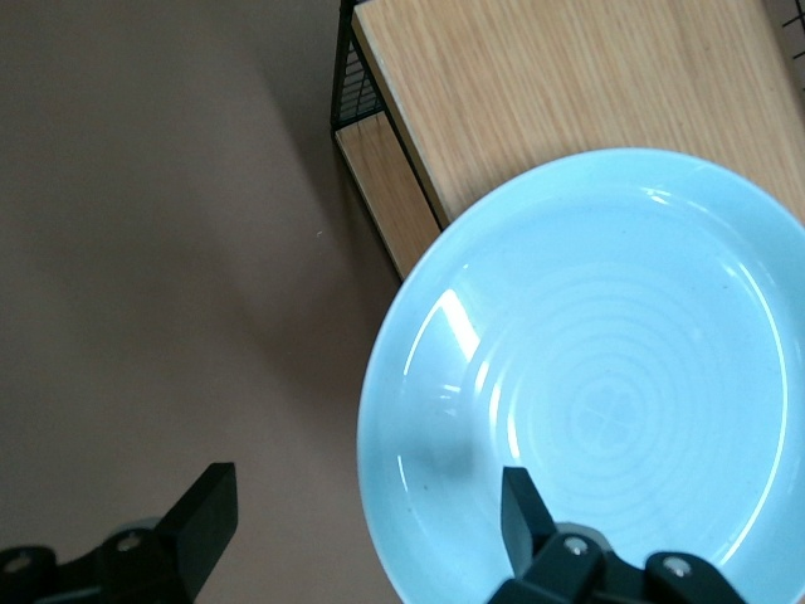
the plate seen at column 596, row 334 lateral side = right
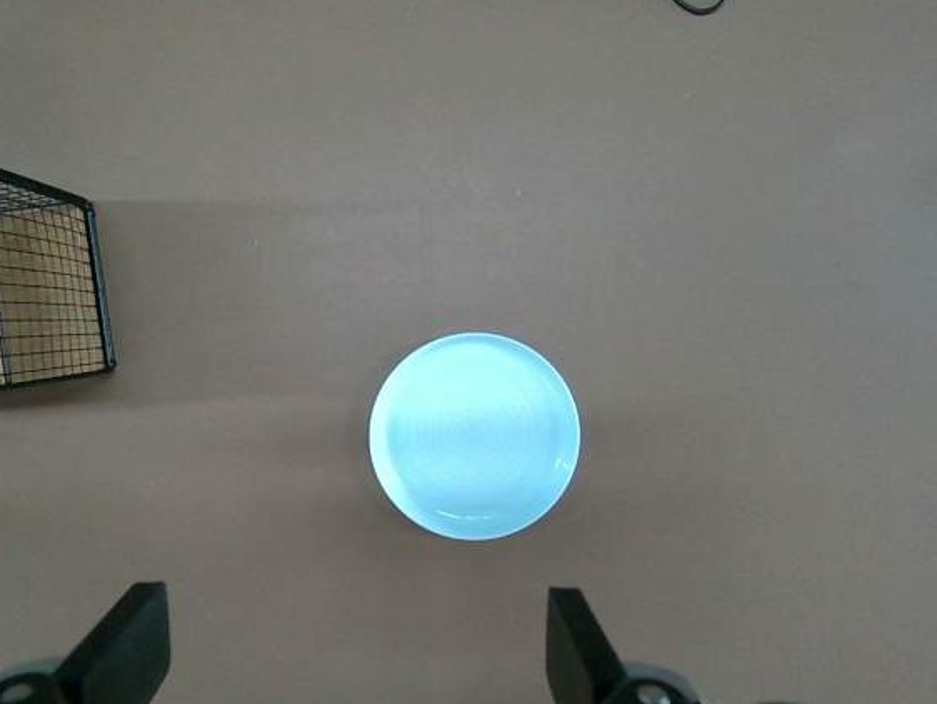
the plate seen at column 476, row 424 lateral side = right
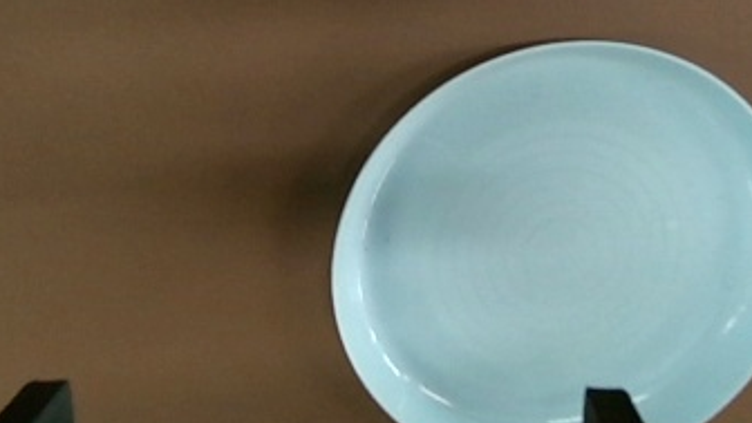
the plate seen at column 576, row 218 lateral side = right
